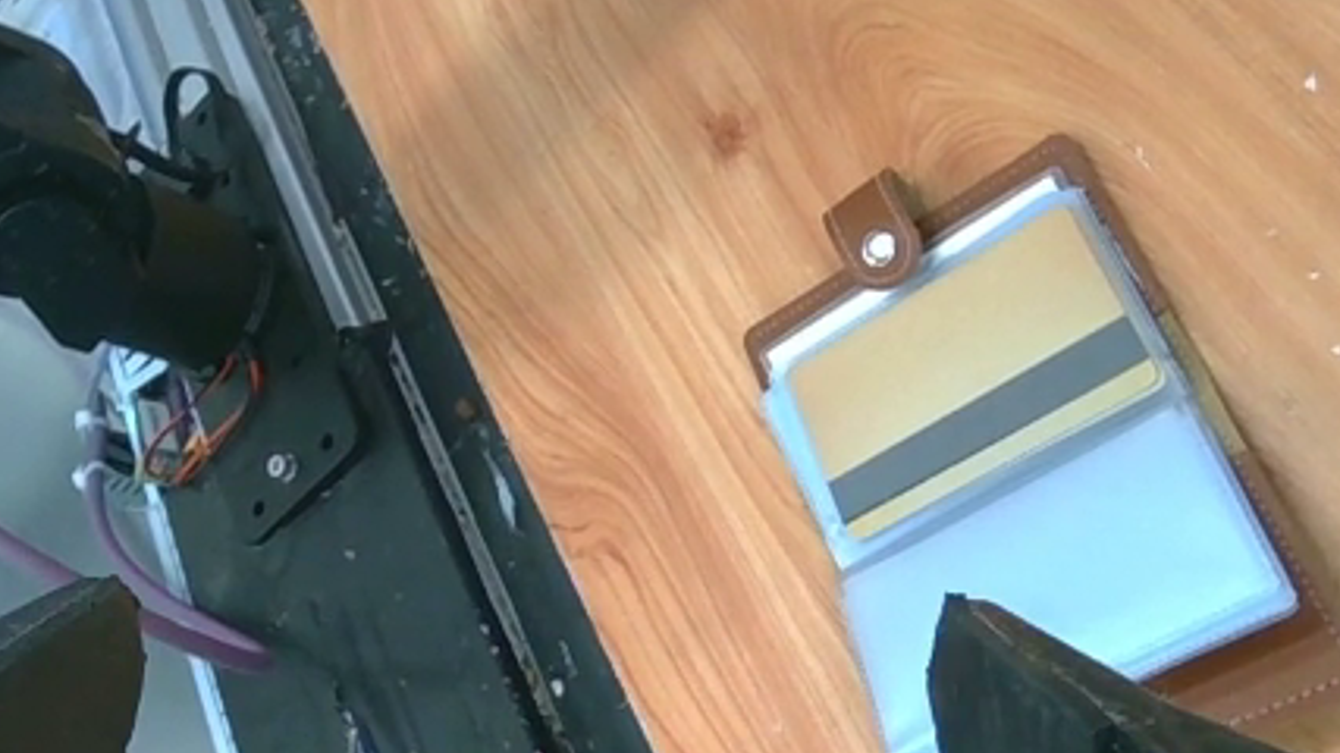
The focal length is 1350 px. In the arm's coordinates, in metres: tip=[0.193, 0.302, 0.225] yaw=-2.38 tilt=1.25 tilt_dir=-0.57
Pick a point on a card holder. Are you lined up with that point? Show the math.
Card holder: at (1285, 666)
Spot straight below the gripper: (1090, 741)
Error right in the picture ≈ 0.047 m
Error up in the picture ≈ 0.010 m
Picture right, in the arm's axes = (cos(yaw), sin(yaw)) = (cos(-2.38), sin(-2.38)) = (-0.724, -0.690)
Picture up, in the arm's axes = (-sin(yaw), cos(yaw)) = (0.690, -0.724)
Move = error right * picture right + error up * picture up = 0.047 * (-0.724, -0.690) + 0.010 * (0.690, -0.724) = (-0.027, -0.040) m
New position = tip + move = (0.193, 0.302) + (-0.027, -0.040) = (0.166, 0.262) m
Distance to move = sqrt((-0.027)^2 + (-0.040)^2) = 0.048 m
Lined up (within 0.02 m)? 0.048 >= 0.02, so no
